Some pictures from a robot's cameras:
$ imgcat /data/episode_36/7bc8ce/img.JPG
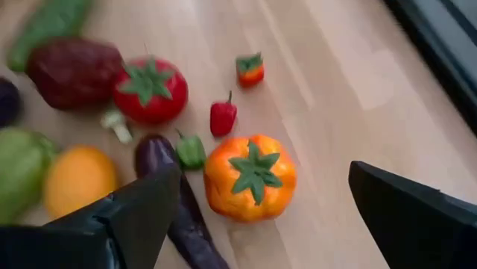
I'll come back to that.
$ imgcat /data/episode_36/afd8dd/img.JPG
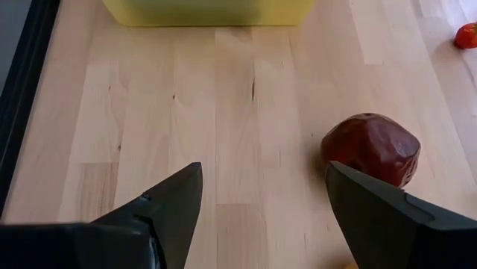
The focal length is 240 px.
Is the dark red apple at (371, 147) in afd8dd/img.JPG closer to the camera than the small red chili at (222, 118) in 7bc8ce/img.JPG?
Yes
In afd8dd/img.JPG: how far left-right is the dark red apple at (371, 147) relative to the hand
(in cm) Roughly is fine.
Right: 10 cm
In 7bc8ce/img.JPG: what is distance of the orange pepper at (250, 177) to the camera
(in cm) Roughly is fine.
19 cm
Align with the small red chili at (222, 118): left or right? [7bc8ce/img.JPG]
Left
